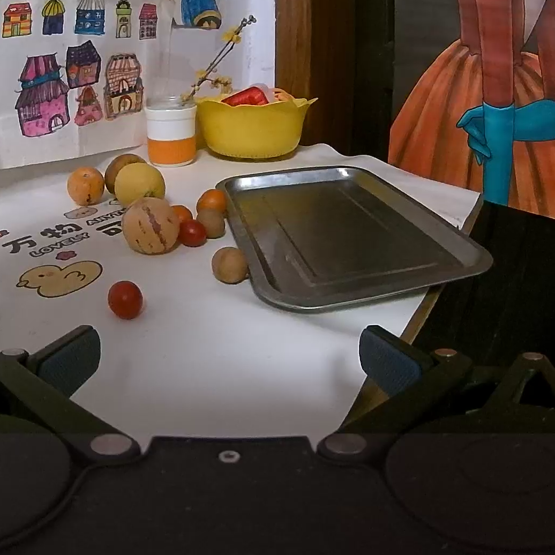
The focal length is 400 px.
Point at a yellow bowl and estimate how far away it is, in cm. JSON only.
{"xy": [268, 130], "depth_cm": 61.3}
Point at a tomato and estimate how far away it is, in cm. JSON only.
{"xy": [125, 297], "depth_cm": 24.9}
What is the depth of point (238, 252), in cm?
30.0
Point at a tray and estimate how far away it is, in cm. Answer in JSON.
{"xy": [324, 239], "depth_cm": 36.9}
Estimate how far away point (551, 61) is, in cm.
56.8
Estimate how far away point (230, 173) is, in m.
0.594
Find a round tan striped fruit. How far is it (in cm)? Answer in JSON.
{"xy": [151, 224], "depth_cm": 32.6}
